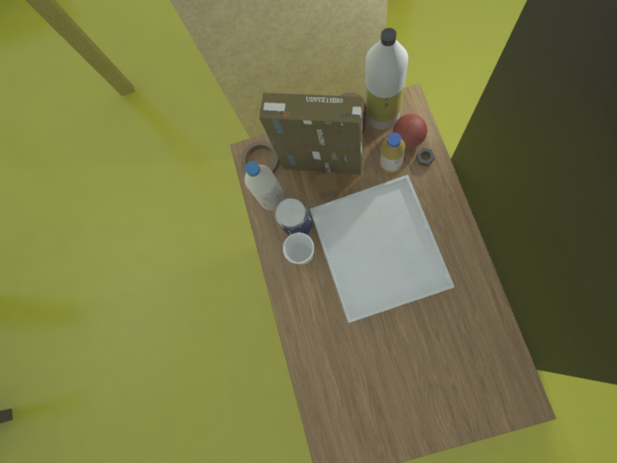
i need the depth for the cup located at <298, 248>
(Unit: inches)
42.4 inches
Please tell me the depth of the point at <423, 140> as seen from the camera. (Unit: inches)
41.7 inches
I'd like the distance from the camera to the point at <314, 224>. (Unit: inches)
43.0 inches
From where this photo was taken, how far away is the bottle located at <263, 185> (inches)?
37.9 inches
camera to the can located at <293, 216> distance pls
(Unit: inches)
38.9 inches
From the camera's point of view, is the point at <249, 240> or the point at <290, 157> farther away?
The point at <249, 240>
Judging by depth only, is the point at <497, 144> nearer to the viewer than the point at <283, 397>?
Yes
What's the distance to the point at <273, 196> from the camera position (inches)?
40.5 inches
